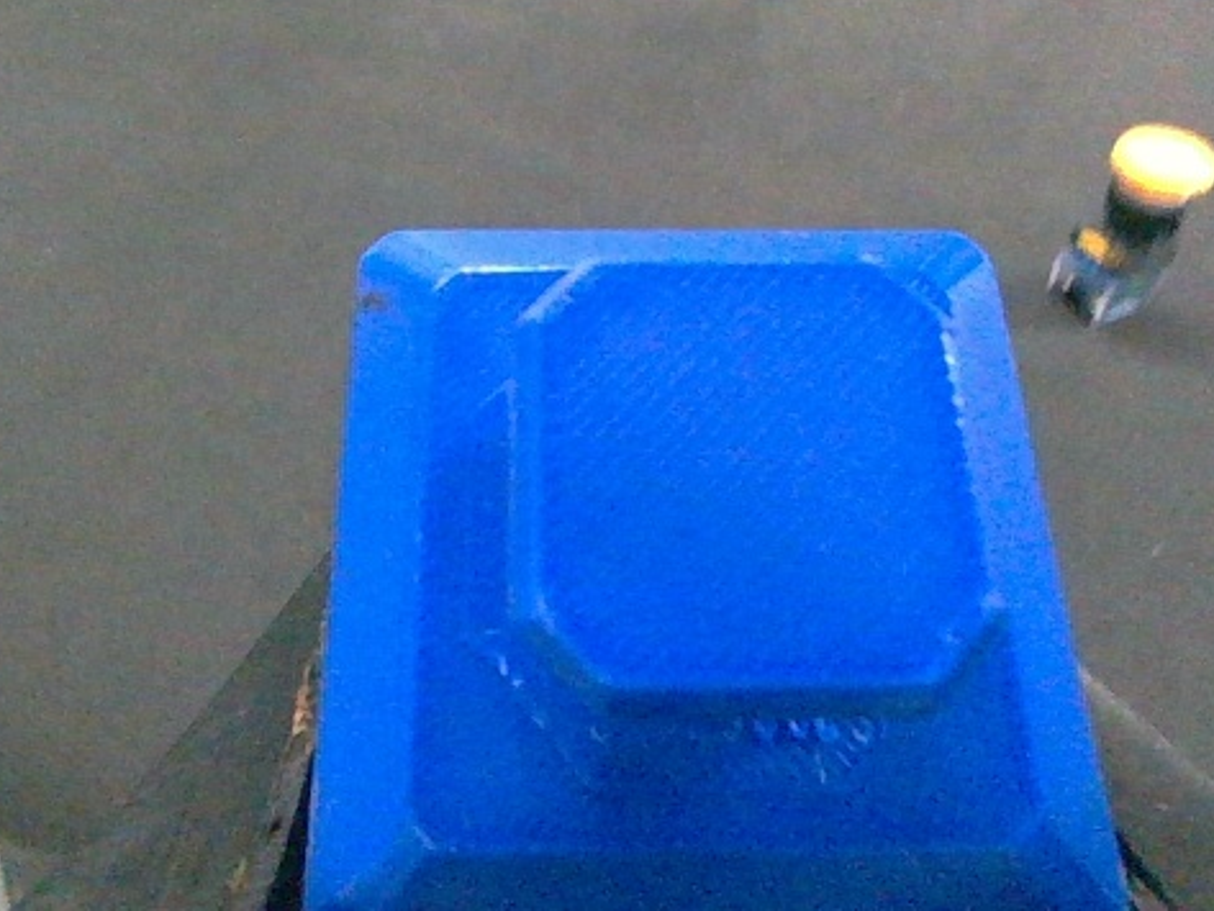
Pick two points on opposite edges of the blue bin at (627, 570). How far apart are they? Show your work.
Real span ≈ 4.4 cm
Endpoints: (334, 570), (1056, 570)
Span in the image = 1056 - 334 = 722 px
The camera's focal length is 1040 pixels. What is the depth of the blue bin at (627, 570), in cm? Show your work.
Depth = focal length · real span / span in the image = 1040 · 4.4 / 722 = 6.3 cm
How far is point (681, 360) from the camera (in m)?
0.07
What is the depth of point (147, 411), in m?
0.40
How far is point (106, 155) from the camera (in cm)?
53.3
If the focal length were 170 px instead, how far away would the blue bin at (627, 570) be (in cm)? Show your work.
Depth = focal length · real span / span in the image = 170 · 4.4 / 722 = 1.0 cm
